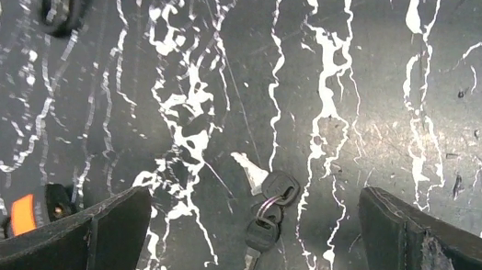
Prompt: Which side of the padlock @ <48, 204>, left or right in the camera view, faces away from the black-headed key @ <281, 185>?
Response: left

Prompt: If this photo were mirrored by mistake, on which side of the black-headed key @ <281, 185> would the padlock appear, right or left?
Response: right

